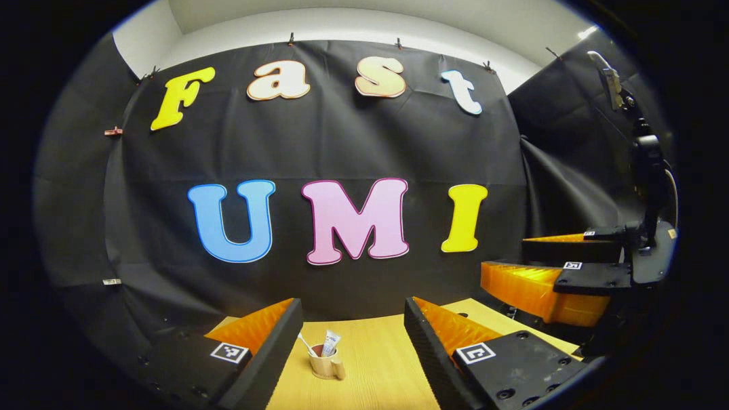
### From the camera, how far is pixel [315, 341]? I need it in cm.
The range from the camera to pixel [315, 341] is 60.9 cm.

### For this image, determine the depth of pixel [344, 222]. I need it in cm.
From the viewpoint of this photo, pixel [344, 222] is 71.7 cm away.

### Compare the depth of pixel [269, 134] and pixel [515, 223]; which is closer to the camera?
Depth-wise, of pixel [269, 134] and pixel [515, 223], the nearer is pixel [269, 134].

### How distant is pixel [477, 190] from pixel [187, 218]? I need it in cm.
distance from pixel [187, 218] to pixel [477, 190] is roughly 112.4 cm

